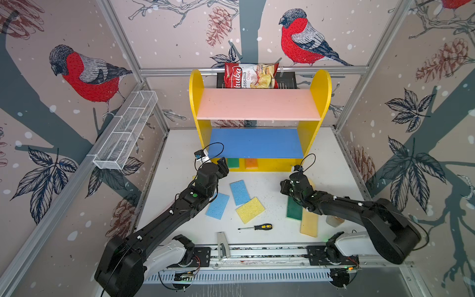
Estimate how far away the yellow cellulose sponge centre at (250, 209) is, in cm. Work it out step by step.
Physical size ≈ 12.0 cm
Edge pixels: (240, 216), (260, 202)
Size in the image = sqrt((260 - 240)^2 + (216 - 202)^2) = 24 px
Focal length ≈ 180 px
Depth = focal length * physical size / size in the image = 180 * 12.0 / 24 = 90.0 cm
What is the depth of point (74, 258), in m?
0.597
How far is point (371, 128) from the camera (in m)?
0.942
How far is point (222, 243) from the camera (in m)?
0.762
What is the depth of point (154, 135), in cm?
113.7
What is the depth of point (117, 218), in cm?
80.4
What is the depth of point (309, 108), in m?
0.750
